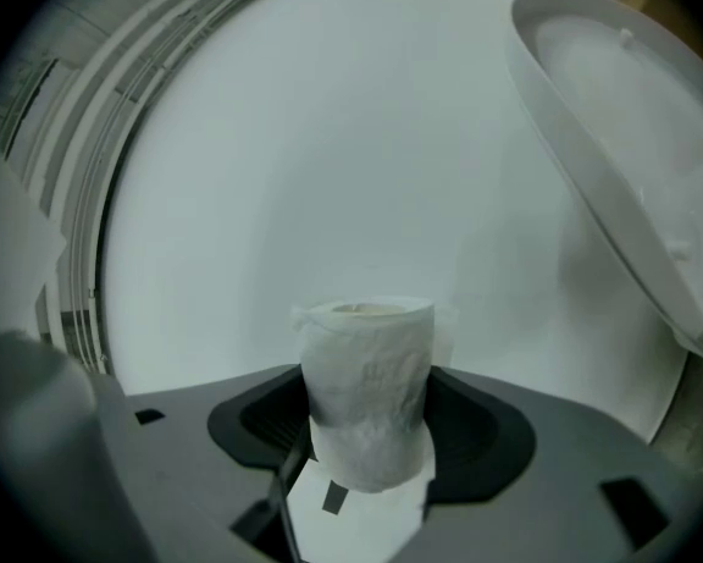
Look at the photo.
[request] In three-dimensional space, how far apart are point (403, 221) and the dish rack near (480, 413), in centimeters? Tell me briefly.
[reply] There isn't a dish rack in this view.
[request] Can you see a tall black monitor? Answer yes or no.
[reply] no
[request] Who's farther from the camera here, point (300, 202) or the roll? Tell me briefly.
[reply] I think point (300, 202).
